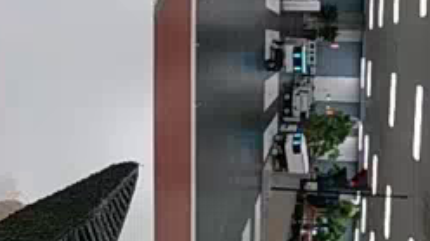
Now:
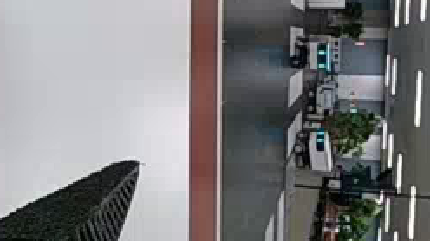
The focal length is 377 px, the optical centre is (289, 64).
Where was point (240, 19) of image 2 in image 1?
[213, 22]
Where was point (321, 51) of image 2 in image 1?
[297, 53]
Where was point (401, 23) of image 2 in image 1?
[375, 26]
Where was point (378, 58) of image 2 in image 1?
[354, 60]
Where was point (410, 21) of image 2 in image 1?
[383, 24]
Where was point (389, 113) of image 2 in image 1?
[364, 115]
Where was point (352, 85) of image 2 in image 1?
[328, 88]
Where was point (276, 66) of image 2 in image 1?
[252, 69]
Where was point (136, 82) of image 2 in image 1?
[95, 84]
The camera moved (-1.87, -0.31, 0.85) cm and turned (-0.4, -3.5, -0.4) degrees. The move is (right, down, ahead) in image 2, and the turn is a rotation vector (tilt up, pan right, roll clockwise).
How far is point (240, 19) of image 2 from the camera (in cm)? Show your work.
In image 1: (213, 22)
Lens distortion: small
With the camera's turn undone = (213, 22) rotated by (0.4, 3.5, 0.4) degrees = (237, 19)
Parallax in x = 237 − 240 = -3 px, too small to triangulate
Estimated depth ≈ 375.3 cm
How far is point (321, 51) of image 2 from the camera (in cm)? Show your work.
In image 1: (297, 53)
Lens distortion: small
With the camera's turn undone = (297, 53) rotated by (0.4, 3.5, 0.4) degrees = (320, 50)
Parallax in x = 320 − 321 = -1 px, too small to triangulate
Estimated depth ≈ 699.7 cm
